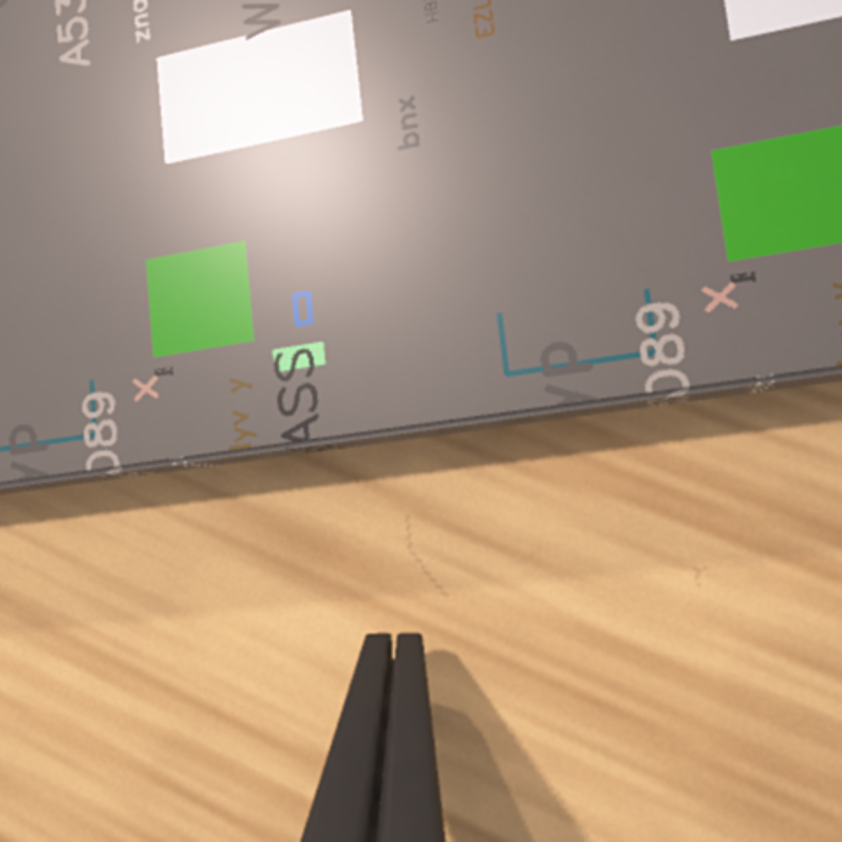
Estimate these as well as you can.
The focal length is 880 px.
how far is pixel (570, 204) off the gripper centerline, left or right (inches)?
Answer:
1.1 to the right
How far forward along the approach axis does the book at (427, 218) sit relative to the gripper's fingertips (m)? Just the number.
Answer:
0.026
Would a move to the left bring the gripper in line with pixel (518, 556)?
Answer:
no
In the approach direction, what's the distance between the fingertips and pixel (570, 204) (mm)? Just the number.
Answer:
22
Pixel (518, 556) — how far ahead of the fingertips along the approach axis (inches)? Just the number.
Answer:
0.3
